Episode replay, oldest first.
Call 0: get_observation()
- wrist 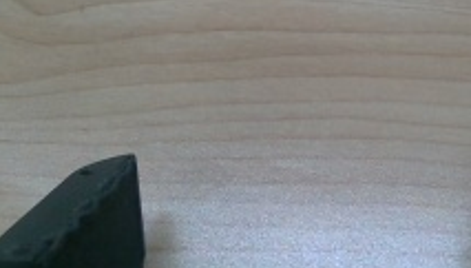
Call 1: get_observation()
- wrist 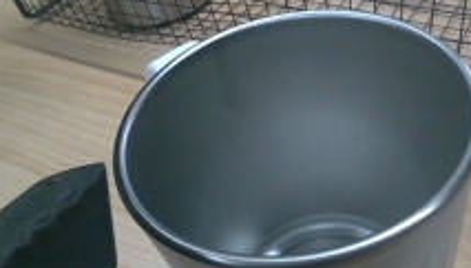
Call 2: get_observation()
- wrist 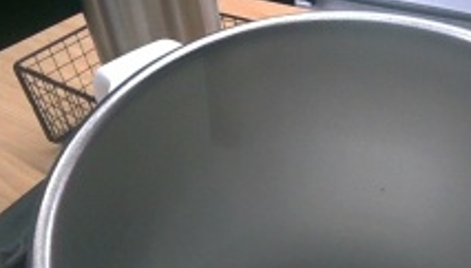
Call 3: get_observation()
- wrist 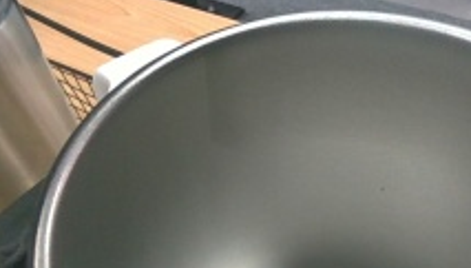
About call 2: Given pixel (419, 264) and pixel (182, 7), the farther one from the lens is pixel (182, 7).
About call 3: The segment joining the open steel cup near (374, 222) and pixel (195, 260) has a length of 42 millimeters.
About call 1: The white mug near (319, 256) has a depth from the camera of 84 millimeters.
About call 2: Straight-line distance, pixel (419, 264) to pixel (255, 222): 39 millimeters.
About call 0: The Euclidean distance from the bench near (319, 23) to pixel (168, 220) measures 69 millimeters.
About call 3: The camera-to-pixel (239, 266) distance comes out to 114 millimeters.
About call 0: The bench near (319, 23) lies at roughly 136 millimeters from the camera.
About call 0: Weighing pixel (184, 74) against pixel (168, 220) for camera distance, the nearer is pixel (168, 220).
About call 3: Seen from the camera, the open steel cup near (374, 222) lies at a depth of 109 millimeters.
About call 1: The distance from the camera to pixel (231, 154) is 165 millimeters.
